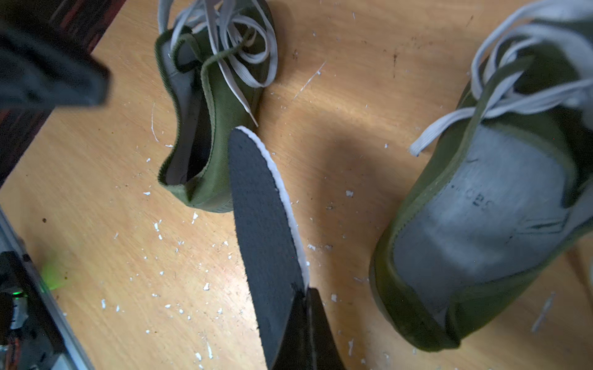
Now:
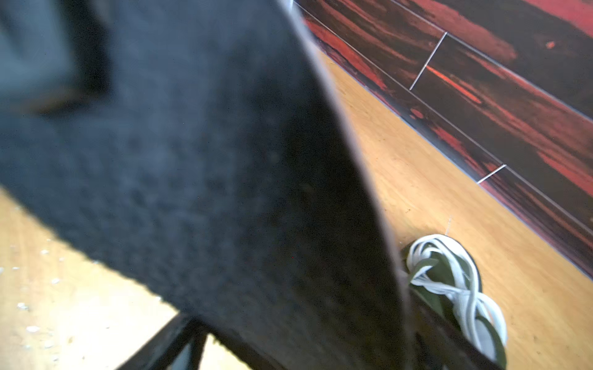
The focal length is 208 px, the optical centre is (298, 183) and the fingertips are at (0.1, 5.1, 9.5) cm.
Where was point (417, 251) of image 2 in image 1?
[488, 66]
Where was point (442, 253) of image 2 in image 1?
[540, 40]
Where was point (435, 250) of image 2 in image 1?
[524, 45]
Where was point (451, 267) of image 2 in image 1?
[565, 52]
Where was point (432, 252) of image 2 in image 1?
[519, 51]
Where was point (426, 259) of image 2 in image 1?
[505, 67]
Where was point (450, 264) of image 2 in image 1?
[561, 48]
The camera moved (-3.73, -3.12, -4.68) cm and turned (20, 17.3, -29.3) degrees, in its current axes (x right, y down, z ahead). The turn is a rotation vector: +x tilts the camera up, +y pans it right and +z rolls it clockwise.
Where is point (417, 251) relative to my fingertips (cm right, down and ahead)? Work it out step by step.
In image 1: (488, 66)
Lens distortion: small, but non-square pixels can throw off triangulation
Depth ≈ 23.7 cm
Right of the camera ≈ 13.5 cm
Down from the camera ≈ 7.3 cm
Offset = (right, down, depth) - fingertips = (13.5, 7.3, 23.7) - (0.1, 5.1, 9.5) = (13.4, 2.2, 14.2) cm
Is that point where the fingertips would close? no
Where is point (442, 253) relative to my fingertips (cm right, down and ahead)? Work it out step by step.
In image 1: (540, 40)
Lens distortion: small, but non-square pixels can throw off triangulation
Depth ≈ 22.7 cm
Right of the camera ≈ 15.7 cm
Down from the camera ≈ 7.1 cm
Offset = (right, down, depth) - fingertips = (15.7, 7.1, 22.7) - (0.1, 5.1, 9.5) = (15.6, 2.0, 13.2) cm
Is that point where the fingertips would close? no
